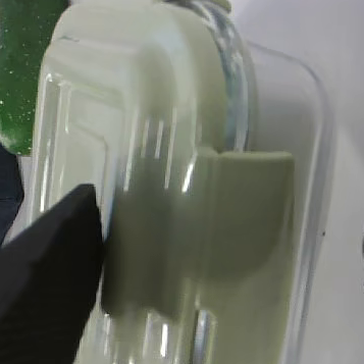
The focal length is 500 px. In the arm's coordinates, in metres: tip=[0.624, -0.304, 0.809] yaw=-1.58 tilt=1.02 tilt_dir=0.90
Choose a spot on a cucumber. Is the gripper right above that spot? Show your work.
Cucumber: at (24, 27)
Going straight down, the gripper lands at: (232, 216)
Error right in the image: about -0.203 m
Error up in the image: about 0.096 m
Image right, in the arm's axes = (cos(yaw), sin(yaw)) = (cos(-1.58), sin(-1.58)) = (-0.009, -1.000)
Image up, in the arm's axes = (-sin(yaw), cos(yaw)) = (1.000, -0.009)
Move = error right * image right + error up * image up = -0.203 * (-0.009, -1.000) + 0.096 * (1.000, -0.009) = (0.098, 0.202) m
Target = tip + move = (0.624, -0.304) + (0.098, 0.202) = (0.722, -0.102) m
Length of the move = sqrt(0.098^2 + 0.202^2) = 0.225 m
Lined up (within 0.02 m)? 0.225 >= 0.02, so no
